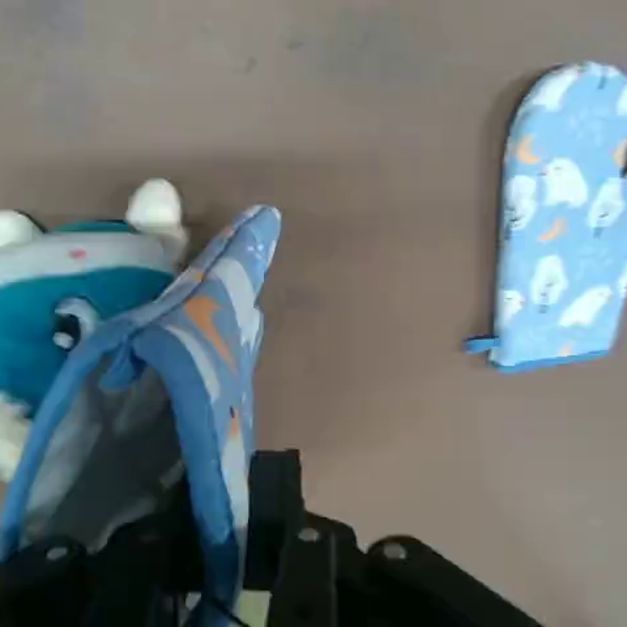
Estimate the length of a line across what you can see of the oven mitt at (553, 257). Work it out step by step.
Real size ≈ 25.5 cm
Endpoints: (508, 369), (626, 76)
Size in the image = √((626 - 508)² + (369 - 76)²) = 316 px
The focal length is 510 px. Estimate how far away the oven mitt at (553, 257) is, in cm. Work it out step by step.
Distance = focal length × real size / size in the image = 510 × 25.5 / 316 = 41.2 cm
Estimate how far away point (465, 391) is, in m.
0.50
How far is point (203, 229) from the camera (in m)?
0.39
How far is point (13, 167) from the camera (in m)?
0.34
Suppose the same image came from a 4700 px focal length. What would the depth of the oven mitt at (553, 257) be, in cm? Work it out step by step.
Distance = focal length × real size / size in the image = 4700 × 25.5 / 316 = 379.3 cm
